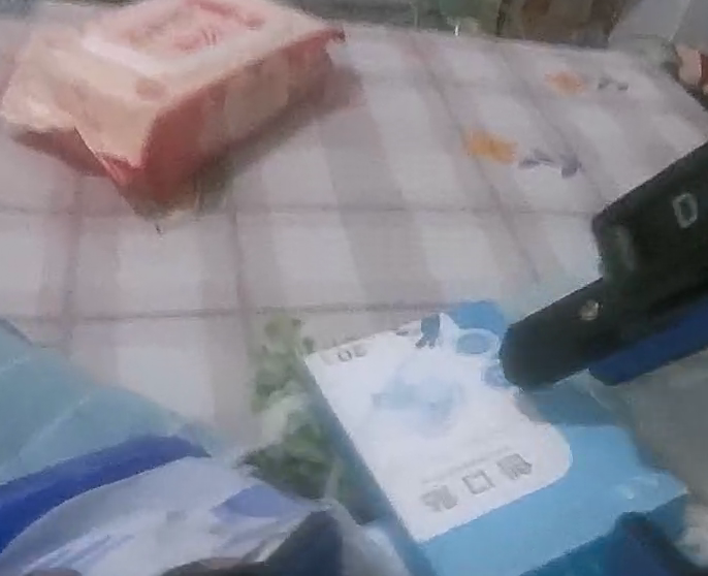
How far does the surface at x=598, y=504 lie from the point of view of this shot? About 18.1 centimeters
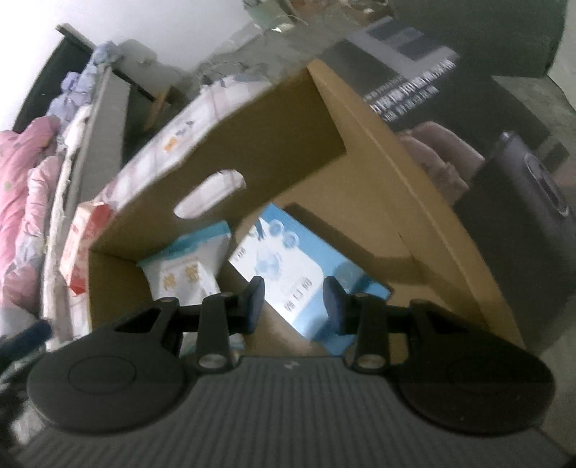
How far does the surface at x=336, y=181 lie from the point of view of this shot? About 25.6 centimeters
